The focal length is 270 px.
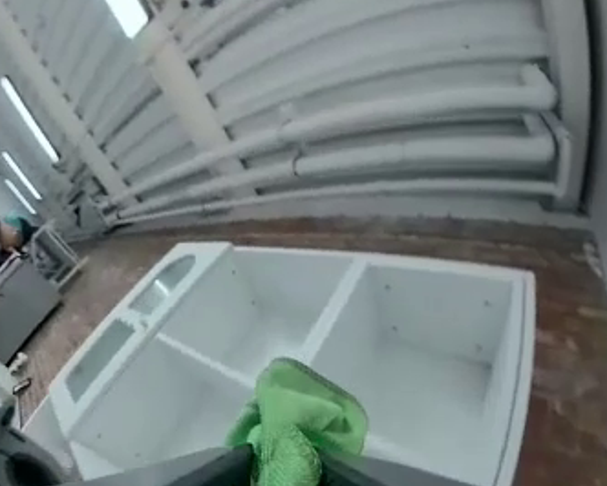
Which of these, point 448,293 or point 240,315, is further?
point 240,315

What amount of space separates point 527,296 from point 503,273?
0.210 ft

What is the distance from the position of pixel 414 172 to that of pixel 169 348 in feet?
3.409

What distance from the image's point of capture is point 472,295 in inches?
17.94

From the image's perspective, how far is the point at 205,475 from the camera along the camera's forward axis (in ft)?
0.189

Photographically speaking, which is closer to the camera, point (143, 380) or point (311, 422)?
point (311, 422)

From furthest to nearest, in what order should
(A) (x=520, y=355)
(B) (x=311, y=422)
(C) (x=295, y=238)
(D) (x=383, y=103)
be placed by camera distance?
(C) (x=295, y=238), (D) (x=383, y=103), (A) (x=520, y=355), (B) (x=311, y=422)

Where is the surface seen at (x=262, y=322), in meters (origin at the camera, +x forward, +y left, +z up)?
(0.808, 0.125, -0.239)

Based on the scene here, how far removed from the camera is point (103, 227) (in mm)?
3123

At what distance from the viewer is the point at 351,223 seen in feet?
3.879

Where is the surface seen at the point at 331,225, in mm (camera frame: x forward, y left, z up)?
(1236, -124, 77)

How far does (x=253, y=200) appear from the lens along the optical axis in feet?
5.246

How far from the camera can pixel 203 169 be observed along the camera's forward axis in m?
1.654

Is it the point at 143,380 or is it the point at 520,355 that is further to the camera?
the point at 143,380

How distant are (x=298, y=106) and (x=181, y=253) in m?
1.068

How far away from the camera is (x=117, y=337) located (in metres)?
0.676

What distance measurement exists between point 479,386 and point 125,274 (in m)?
2.108

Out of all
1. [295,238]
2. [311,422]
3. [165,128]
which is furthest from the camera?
[165,128]

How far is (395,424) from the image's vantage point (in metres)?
0.460

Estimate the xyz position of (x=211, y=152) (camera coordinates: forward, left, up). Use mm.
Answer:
(1508, 497, 513)

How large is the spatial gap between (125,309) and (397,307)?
2.451 ft

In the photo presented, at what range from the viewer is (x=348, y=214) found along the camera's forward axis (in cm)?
129.4

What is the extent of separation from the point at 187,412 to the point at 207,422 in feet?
0.272
